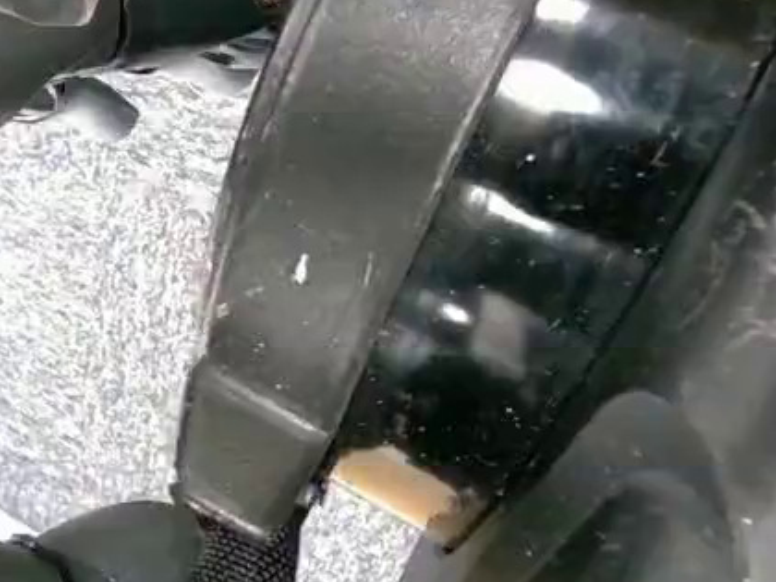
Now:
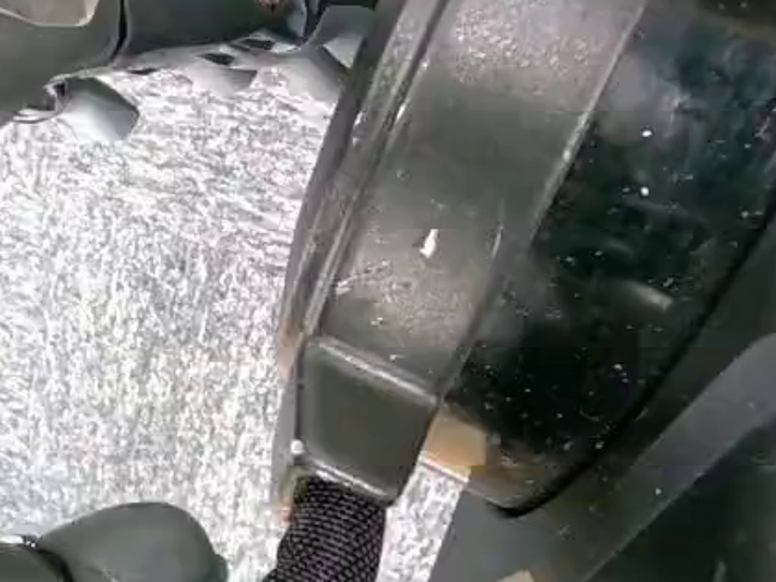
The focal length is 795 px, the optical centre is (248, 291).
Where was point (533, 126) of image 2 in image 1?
[404, 147]
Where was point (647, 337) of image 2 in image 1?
[538, 380]
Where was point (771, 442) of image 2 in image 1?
[614, 518]
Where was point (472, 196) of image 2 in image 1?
[340, 222]
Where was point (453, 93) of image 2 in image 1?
[320, 109]
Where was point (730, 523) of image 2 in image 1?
out of view
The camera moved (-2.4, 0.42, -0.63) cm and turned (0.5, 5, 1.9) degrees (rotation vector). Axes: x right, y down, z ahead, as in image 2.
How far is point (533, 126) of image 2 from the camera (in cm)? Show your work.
Match in image 1: (404, 147)
Lens distortion: small
Without the rotation = (404, 147) rotated by (-0.5, -5, -1.9) degrees = (328, 152)
Shift in x = 328 - 533 = -205 px
Pixels from centre = 328 - 248 = 80 px
Depth = (focal length · move right - pixels from centre · move ahead) / shift = (795 · (-2.4) - 80 · (-0.63)) / (-205) = (-1908 - (-50.4)) / (-205) = -1857.6 / (-205) = 9.1 cm
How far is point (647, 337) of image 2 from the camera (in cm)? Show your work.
Match in image 1: (538, 380)
Lens distortion: small
Without the rotation = (538, 380) rotated by (-0.5, -5, -1.9) degrees = (465, 376)
Shift in x = 465 - 647 = -182 px
Pixels from centre = 465 - 248 = 217 px
Depth = (focal length · move right - pixels from centre · move ahead) / shift = (795 · (-2.4) - 217 · (-0.63)) / (-182) = (-1908 - (-136.71)) / (-182) = -1771.29 / (-182) = 9.7 cm
